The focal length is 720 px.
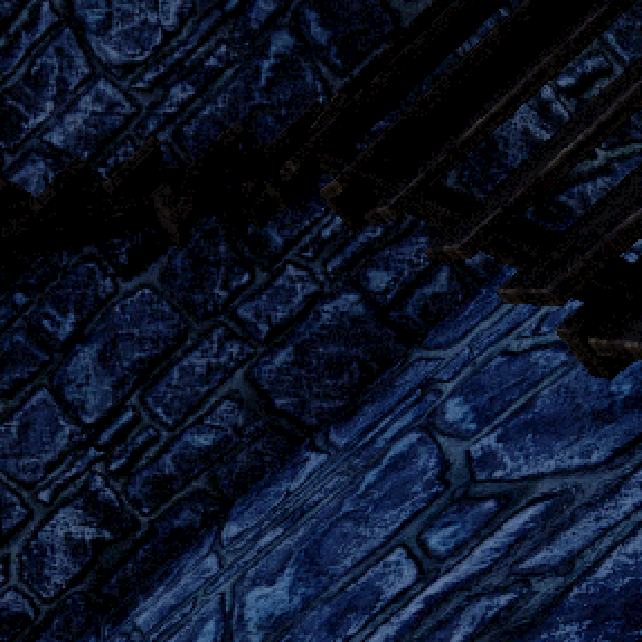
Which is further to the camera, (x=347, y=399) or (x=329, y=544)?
(x=347, y=399)

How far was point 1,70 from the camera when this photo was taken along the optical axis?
525cm

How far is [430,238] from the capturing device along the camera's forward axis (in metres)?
5.89

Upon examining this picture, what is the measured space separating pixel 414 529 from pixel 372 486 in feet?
2.48

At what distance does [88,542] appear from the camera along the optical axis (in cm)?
547

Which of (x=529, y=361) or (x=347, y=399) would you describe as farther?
(x=347, y=399)

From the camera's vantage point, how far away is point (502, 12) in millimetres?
4829

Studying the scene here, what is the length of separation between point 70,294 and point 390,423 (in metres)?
2.61

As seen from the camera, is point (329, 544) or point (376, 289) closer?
point (329, 544)

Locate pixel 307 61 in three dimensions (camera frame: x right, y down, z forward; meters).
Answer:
(-0.17, -1.83, 5.66)

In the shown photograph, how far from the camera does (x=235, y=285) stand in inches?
222

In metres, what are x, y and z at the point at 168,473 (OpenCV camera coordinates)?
(-1.24, 1.24, 5.58)

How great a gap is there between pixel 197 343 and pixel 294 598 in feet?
8.30

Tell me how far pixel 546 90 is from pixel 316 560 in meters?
3.23

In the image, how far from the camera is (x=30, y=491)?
5.37 metres

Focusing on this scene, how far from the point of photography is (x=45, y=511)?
540 centimetres

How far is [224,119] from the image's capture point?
5569 millimetres

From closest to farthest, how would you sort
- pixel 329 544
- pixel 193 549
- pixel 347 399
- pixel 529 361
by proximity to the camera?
pixel 329 544, pixel 529 361, pixel 193 549, pixel 347 399

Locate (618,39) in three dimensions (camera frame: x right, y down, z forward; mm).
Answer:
(1423, -1355, 4247)

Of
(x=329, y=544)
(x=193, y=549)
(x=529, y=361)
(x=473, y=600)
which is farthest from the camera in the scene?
(x=193, y=549)

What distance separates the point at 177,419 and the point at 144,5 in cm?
303

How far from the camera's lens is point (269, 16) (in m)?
5.60

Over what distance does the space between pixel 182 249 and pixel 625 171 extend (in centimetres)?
287
